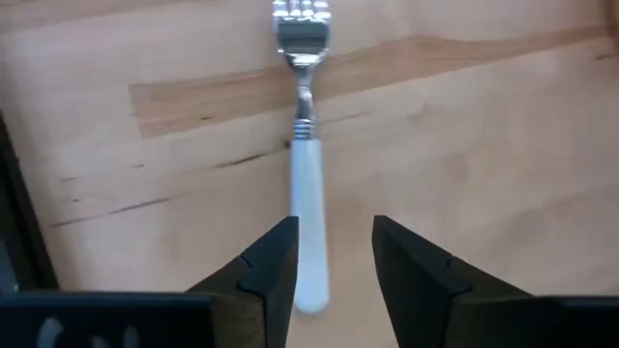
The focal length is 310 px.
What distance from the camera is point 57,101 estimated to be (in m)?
0.132

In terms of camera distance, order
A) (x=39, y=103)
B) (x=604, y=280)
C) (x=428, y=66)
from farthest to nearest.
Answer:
(x=604, y=280) > (x=428, y=66) > (x=39, y=103)

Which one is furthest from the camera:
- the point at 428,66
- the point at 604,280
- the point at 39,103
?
the point at 604,280

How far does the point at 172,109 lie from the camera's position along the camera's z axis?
0.464ft

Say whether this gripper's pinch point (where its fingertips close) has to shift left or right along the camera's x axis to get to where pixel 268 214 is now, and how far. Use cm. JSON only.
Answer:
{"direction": "left", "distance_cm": 3.1}

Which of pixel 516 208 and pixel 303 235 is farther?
pixel 516 208

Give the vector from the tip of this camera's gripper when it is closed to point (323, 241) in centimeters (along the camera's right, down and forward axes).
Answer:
(-0.4, 1.1, 3.8)

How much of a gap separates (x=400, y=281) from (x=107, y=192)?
12.8 centimetres

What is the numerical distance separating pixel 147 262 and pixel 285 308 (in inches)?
3.57

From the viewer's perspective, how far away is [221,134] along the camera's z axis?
146 millimetres

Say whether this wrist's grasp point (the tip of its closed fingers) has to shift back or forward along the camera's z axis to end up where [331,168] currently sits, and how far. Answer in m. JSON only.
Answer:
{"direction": "forward", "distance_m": 0.047}

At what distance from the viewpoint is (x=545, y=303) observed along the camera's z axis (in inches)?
1.55

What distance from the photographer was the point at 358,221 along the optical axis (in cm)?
16.0

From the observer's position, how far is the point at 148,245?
14.1cm

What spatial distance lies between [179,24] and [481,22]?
157mm

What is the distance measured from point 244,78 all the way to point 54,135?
0.277ft

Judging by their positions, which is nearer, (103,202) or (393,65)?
(103,202)

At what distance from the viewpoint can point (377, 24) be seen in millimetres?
159

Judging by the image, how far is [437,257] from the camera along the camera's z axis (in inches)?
2.91

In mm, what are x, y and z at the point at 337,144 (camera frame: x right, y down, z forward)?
(13, -16, 157)

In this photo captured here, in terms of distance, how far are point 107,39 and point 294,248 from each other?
12.6 cm

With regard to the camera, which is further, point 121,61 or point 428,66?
point 428,66

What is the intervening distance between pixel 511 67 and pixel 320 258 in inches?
5.94

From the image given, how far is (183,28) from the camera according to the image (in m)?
0.142

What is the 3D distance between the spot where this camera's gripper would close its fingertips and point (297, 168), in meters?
0.045

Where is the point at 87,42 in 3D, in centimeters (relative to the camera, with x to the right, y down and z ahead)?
(-9.7, -5.8, 13.4)

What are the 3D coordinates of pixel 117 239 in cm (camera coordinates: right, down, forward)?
(-8.6, 2.8, 13.8)
